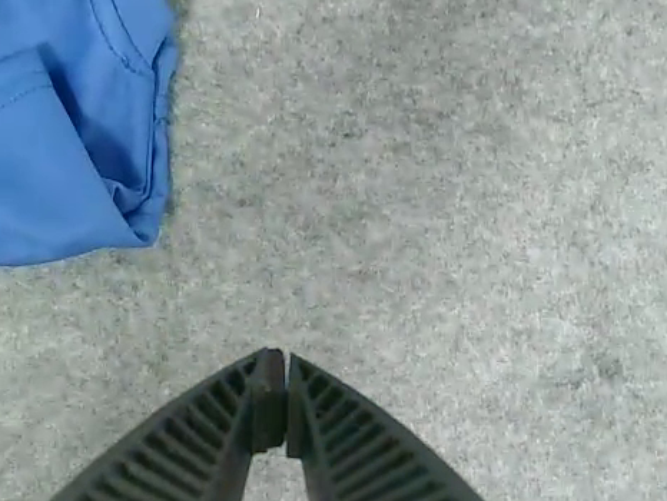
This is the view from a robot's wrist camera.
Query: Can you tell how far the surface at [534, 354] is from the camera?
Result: 315 millimetres
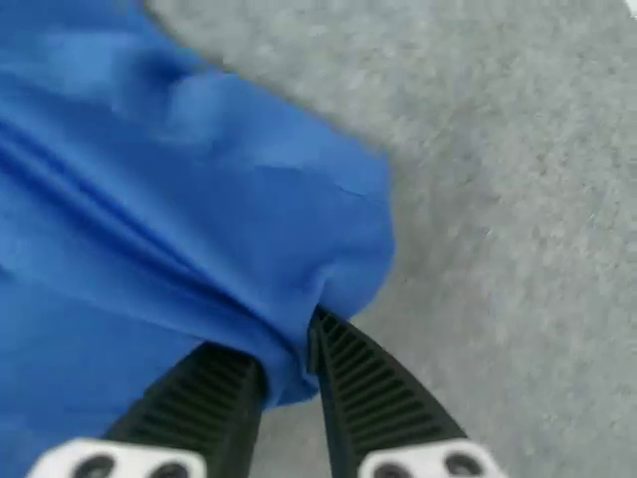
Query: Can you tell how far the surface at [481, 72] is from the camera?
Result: 268 millimetres
